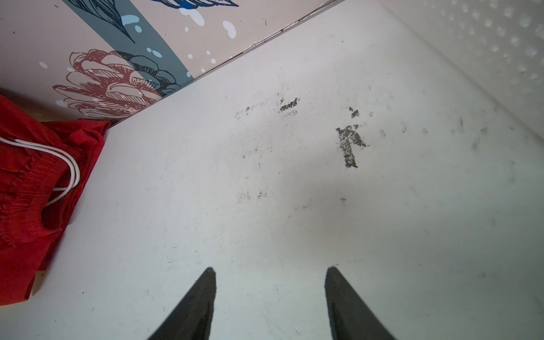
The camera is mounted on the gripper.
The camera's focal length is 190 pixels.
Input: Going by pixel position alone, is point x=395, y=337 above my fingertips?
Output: no
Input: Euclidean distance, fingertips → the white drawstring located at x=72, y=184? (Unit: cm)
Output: approx 44.6 cm
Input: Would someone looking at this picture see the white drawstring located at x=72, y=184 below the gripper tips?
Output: no
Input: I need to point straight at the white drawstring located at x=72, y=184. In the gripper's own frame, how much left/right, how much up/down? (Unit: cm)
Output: left by 36.1 cm and down by 9.8 cm
